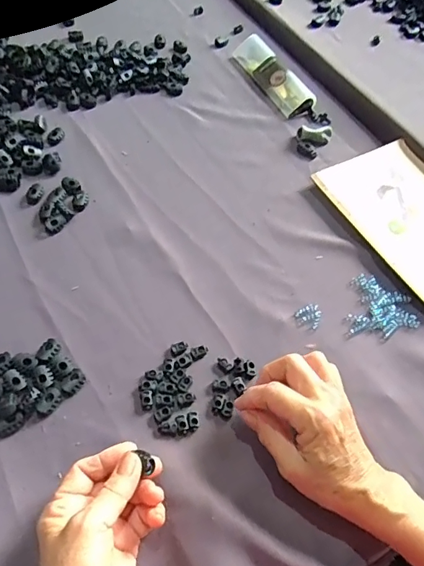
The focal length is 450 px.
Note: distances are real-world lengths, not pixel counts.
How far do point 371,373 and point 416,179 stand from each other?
0.263 metres

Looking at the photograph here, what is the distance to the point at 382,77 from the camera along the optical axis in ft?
2.102

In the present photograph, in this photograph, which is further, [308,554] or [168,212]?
[168,212]

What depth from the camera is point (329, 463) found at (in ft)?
1.039

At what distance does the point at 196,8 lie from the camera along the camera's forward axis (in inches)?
29.46

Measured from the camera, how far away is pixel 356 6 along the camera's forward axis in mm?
755

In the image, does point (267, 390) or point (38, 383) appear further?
point (38, 383)

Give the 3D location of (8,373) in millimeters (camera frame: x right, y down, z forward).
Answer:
(-174, 78, 385)

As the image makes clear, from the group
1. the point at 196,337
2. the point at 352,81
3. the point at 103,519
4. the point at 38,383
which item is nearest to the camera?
the point at 103,519

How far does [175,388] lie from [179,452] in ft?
0.175

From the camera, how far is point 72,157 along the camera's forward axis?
21.11 inches

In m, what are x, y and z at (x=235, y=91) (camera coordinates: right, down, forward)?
(0.034, -0.270, 0.635)

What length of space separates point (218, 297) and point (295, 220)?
0.143m

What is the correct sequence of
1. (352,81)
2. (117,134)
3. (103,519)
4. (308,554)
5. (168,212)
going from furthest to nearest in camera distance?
(352,81) > (117,134) > (168,212) > (308,554) > (103,519)

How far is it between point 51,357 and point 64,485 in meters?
0.116

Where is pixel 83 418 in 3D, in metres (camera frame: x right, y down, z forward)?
(-0.107, 0.113, 0.376)

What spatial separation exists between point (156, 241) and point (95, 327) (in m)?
0.115

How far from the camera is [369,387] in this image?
15.83 inches

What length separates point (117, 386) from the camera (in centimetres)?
39.3

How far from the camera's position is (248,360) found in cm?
40.6

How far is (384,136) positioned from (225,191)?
23.9 cm

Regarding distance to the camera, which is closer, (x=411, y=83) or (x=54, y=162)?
(x=54, y=162)

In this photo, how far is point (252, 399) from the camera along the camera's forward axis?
0.350 meters
